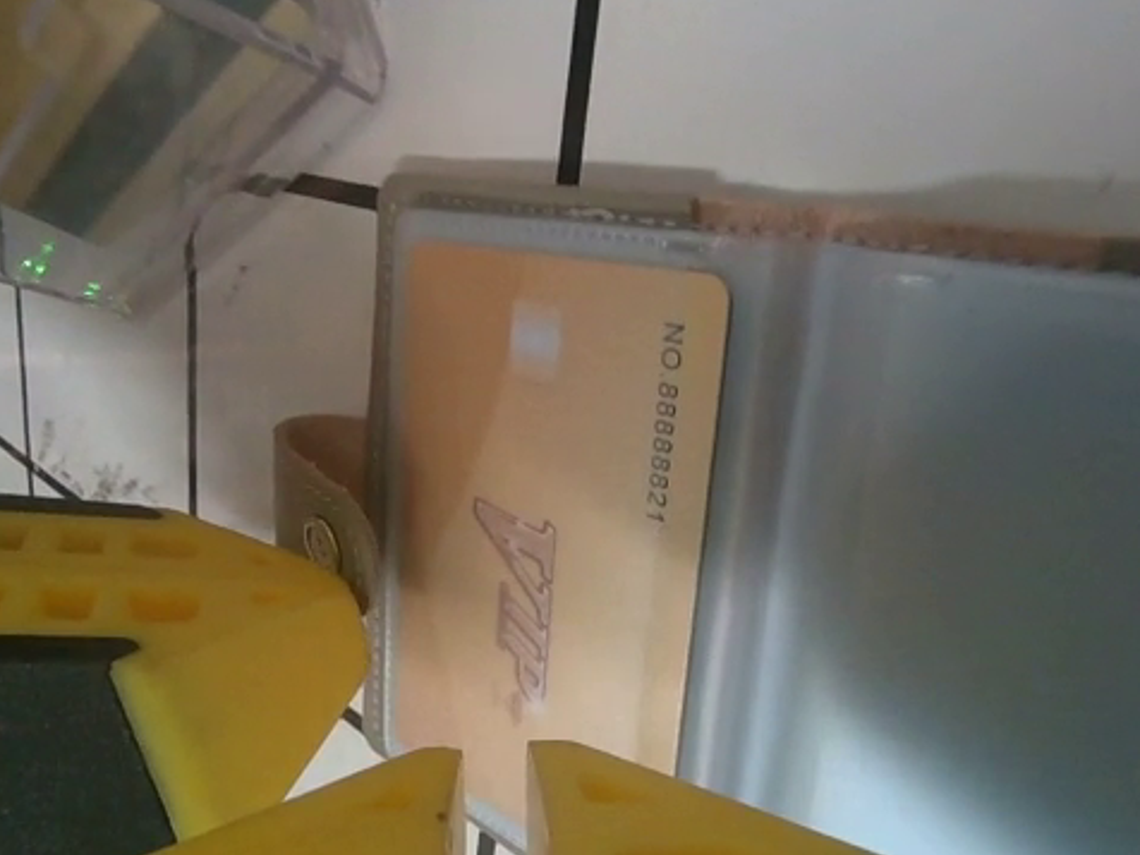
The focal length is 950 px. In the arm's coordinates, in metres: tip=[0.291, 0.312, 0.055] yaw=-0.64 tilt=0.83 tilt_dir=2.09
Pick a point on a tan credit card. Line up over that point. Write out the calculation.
Tan credit card: at (559, 391)
Going straight down, the gripper lands at: (695, 685)
Offset right in the picture ≈ -0.021 m
Offset up in the picture ≈ 0.034 m
Picture right, in the arm's axes = (cos(yaw), sin(yaw)) = (cos(-0.64), sin(-0.64)) = (0.802, -0.597)
Picture up, in the arm's axes = (-sin(yaw), cos(yaw)) = (0.597, 0.802)
Move = offset right × picture right + offset up × picture up = -0.021 × (0.802, -0.597) + 0.034 × (0.597, 0.802) = (0.003, 0.040) m
Target = tip + move = (0.291, 0.312) + (0.003, 0.040) = (0.294, 0.352) m
Distance to move = √(0.003² + 0.040²) = 0.040 m
Lined up to begin with (within 0.02 m)? 0.040 ≥ 0.02, so no
